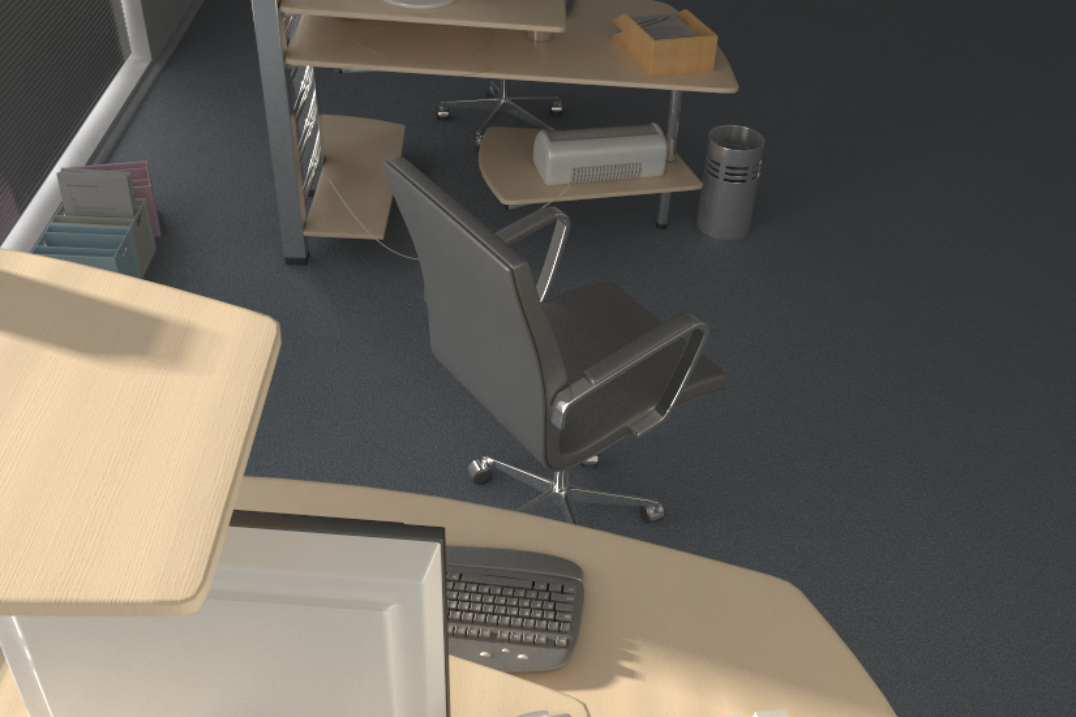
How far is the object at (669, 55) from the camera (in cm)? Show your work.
Edge pixels: (612, 39), (717, 42)
Actual size: about 34.2 cm
Apparent size = sqrt((717 - 612)^2 + (42 - 39)^2) = 105 px
Focal length: about 1160 px
Distance from the camera = focal length * actual size / apparent size = 1160 * 34.2 / 105 = 377.8 cm
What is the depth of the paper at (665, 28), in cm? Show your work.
Edge pixels: (633, 16), (697, 36)
Actual size: about 21.9 cm
Apparent size = sqrt((697 - 633)^2 + (36 - 16)^2) = 67 px
Distance from the camera = focal length * actual size / apparent size = 1160 * 21.9 / 67 = 379.2 cm
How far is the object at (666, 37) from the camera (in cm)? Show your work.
Edge pixels: (622, 29), (717, 35)
Actual size: about 30.7 cm
Apparent size = sqrt((717 - 622)^2 + (35 - 29)^2) = 95 px
Distance from the camera = focal length * actual size / apparent size = 1160 * 30.7 / 95 = 374.9 cm
